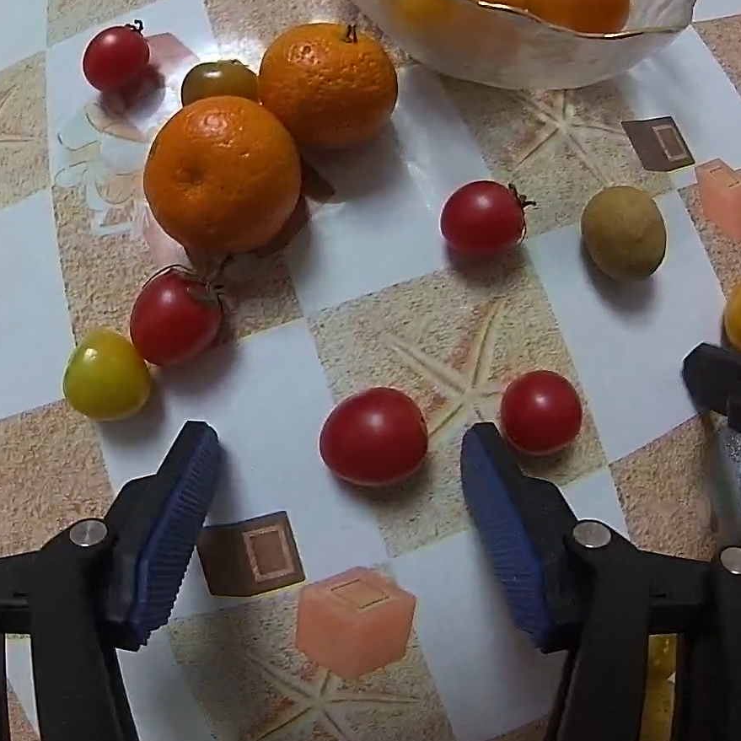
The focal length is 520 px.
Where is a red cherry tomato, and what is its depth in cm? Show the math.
Location: (372, 432)
Edge pixels: (319, 437), (428, 437)
Apparent span = 428 - 319 = 109 px
True span ≈ 2.4 cm
Depth = focal length × true span / apparent span = 520 × 2.4 / 109 = 11.4 cm
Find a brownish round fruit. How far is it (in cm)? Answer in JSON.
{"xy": [625, 231], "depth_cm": 11.7}
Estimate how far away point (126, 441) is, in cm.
12.5
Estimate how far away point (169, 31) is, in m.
0.158
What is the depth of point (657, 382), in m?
0.125
